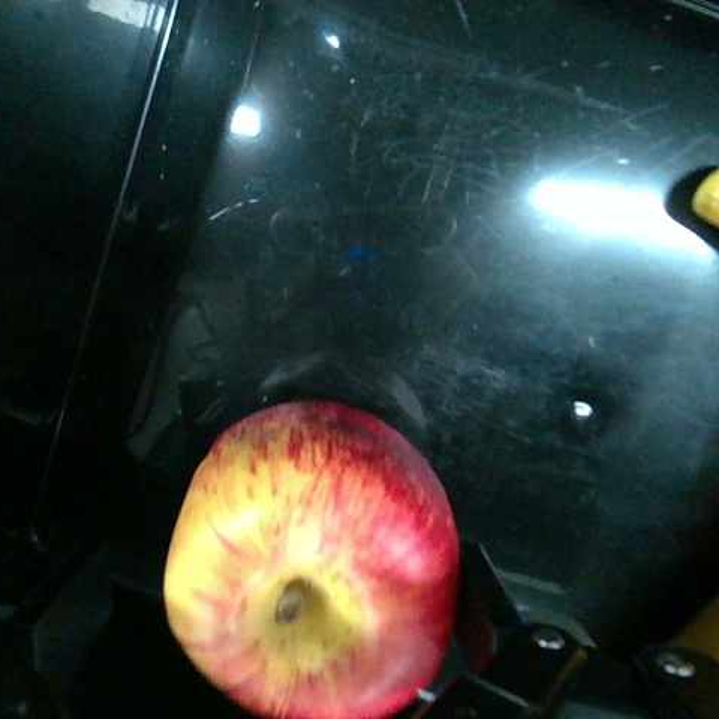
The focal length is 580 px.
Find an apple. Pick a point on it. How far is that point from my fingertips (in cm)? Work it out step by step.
Where the fingertips would meet: at (281, 585), depth: about 16.4 cm
Apple: at (310, 577), depth: about 11.9 cm
Forward = object depth - fingertip depth = 11.9 - 16.4 = -4.5 cm
Right of the fingertips: about 0.9 cm
Down from the fingertips: about -1.9 cm
Distance = sqrt(forward^2 + right^2 + down^2) = sqrt((-4.5)^2 + 0.9^2 + (-1.9)^2) = 5.0 cm
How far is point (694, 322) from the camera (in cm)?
16.0
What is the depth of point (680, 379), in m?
0.164
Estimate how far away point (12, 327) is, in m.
0.143
